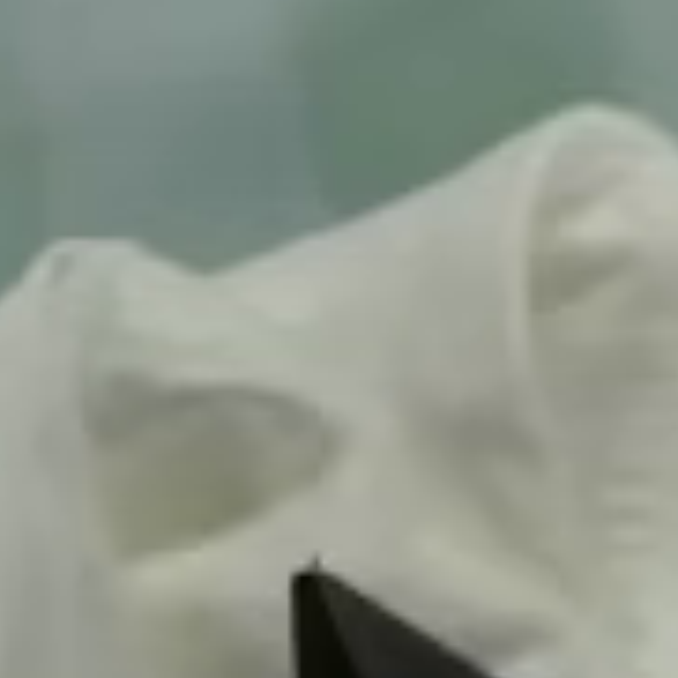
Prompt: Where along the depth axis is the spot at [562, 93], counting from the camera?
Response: 0.205m

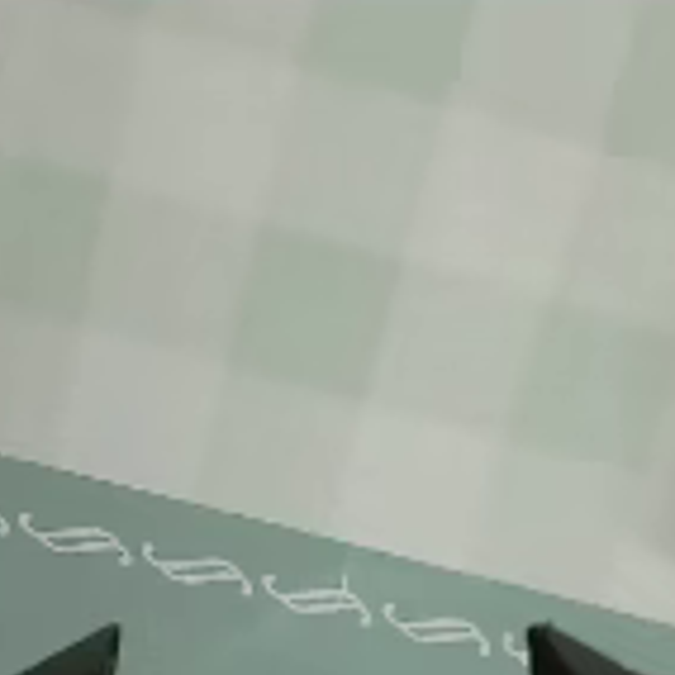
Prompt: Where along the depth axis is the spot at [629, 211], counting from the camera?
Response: 0.300m

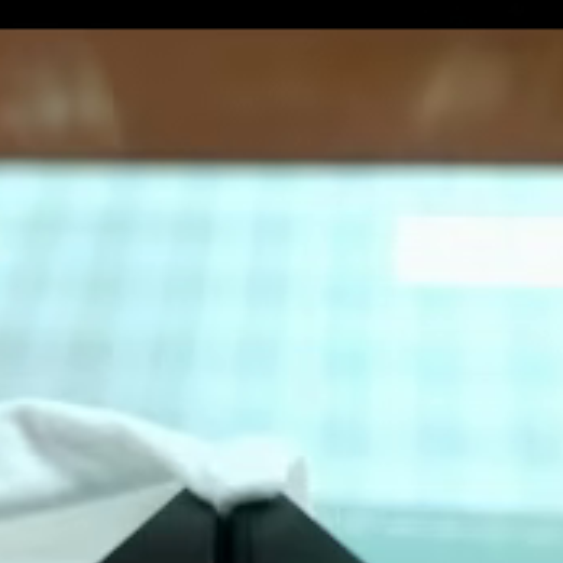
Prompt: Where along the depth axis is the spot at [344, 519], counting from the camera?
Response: 0.588m

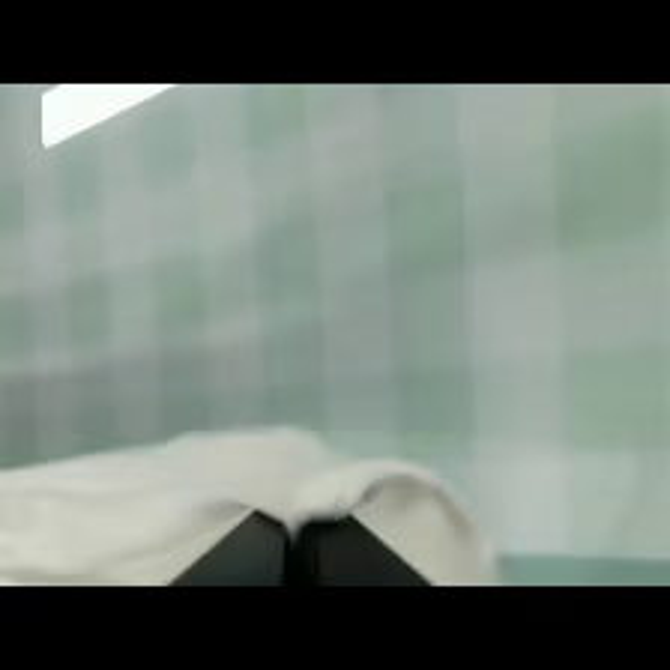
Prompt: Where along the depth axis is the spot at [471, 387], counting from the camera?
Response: 0.310m

